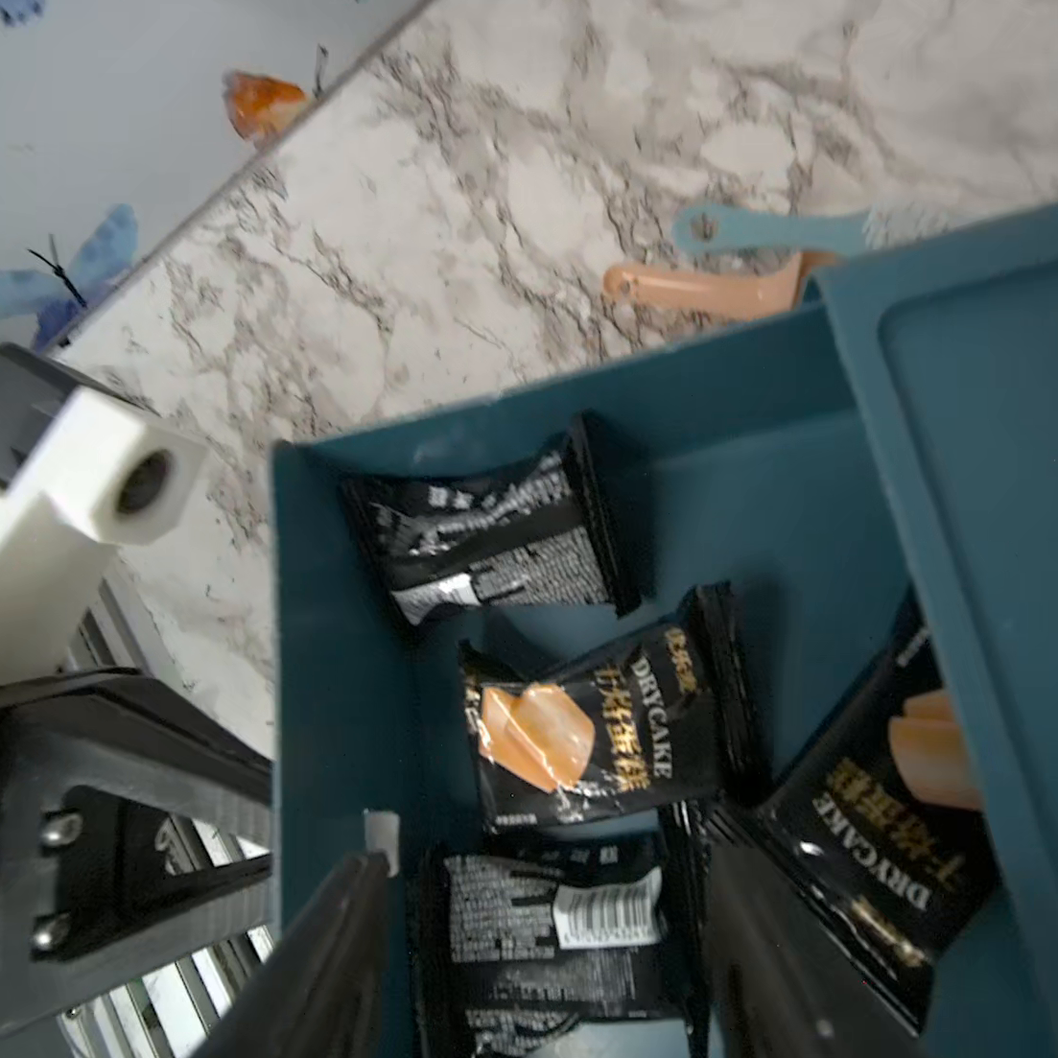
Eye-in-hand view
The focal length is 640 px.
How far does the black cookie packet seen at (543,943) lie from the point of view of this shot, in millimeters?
157 mm
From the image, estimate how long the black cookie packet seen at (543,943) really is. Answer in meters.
0.066 m
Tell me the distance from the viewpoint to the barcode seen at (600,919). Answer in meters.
0.153 m
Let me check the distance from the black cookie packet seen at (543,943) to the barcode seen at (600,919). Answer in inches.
0.6 in
